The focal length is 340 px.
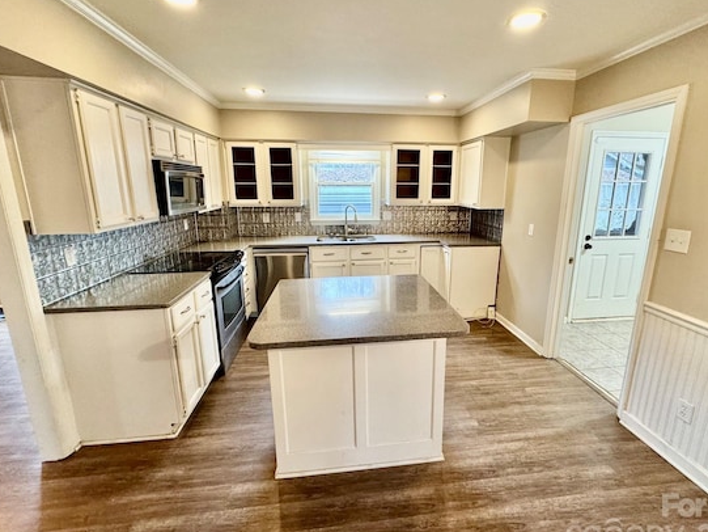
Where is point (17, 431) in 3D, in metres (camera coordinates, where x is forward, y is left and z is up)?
(2.42, 2.19, -1.08)

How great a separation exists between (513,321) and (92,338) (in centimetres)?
363

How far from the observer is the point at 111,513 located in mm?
1793

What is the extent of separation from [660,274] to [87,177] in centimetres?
337

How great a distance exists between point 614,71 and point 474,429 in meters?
2.65

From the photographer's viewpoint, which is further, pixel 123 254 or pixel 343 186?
pixel 343 186

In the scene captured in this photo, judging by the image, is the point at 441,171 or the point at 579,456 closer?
the point at 579,456

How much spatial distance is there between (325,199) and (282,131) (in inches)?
38.8

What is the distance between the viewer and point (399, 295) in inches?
83.0

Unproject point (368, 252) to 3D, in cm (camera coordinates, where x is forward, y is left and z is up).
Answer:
(401, -19, 17)

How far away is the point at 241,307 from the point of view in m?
3.51

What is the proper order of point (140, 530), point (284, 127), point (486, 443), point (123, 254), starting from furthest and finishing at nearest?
point (284, 127) → point (123, 254) → point (486, 443) → point (140, 530)

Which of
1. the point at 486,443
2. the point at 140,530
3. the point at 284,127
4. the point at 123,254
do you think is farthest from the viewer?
the point at 284,127

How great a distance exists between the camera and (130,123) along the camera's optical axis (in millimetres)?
2285

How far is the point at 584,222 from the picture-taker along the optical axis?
11.5 ft

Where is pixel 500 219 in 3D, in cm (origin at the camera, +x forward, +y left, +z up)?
(388, -177, 56)

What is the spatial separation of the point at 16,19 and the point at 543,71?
311 centimetres

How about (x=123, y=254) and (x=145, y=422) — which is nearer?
(x=145, y=422)

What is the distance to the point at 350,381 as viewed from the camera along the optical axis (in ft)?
5.96

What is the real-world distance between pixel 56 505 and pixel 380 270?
3.08 metres

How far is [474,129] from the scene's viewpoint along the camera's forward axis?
11.9 ft

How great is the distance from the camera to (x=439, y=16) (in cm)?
175

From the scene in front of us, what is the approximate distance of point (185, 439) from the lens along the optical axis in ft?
7.44
